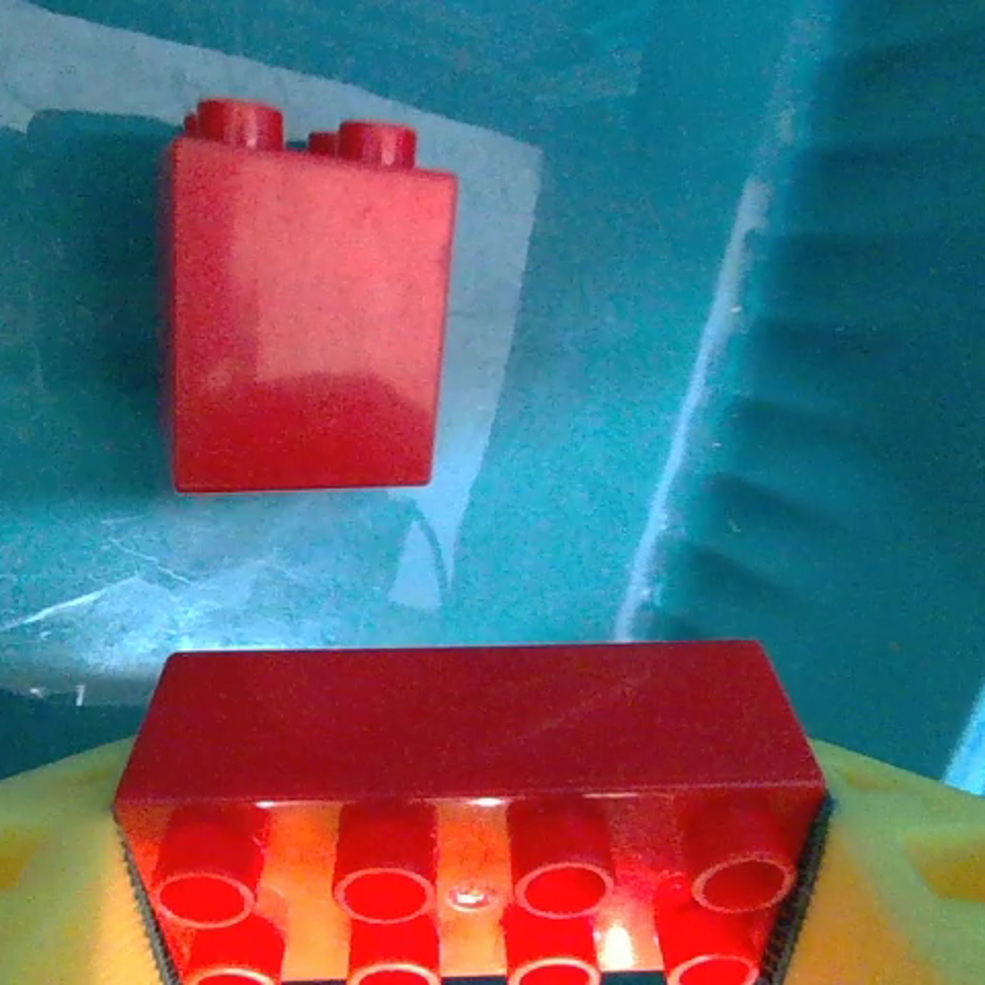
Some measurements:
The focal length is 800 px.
What width must the gripper clear to close on the red lego @ (308, 257)?
1) 15 mm
2) 32 mm
3) 139 mm
4) 66 mm
2)
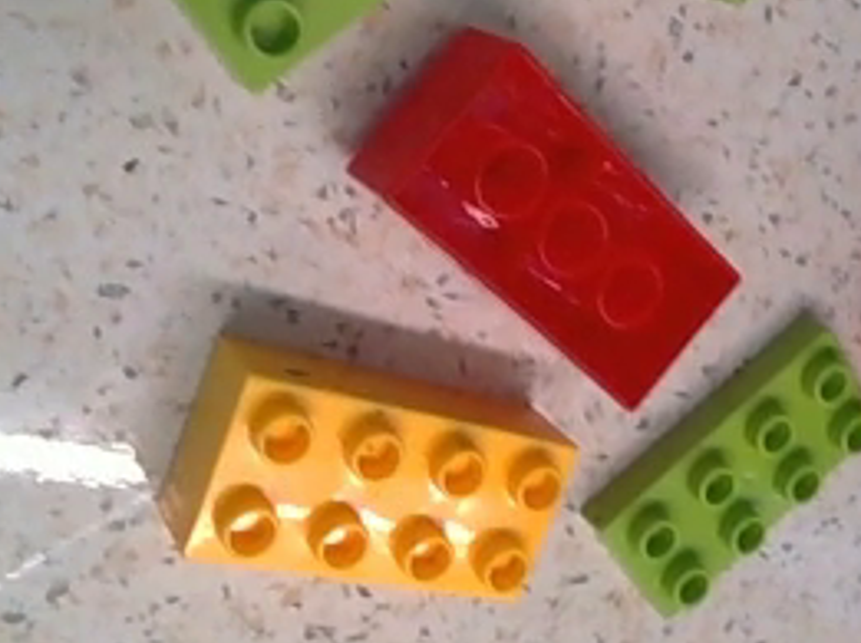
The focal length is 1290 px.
What width must the gripper clear to close on the yellow-orange lego @ (318, 469)?
1) 33 mm
2) 70 mm
3) 16 mm
1)
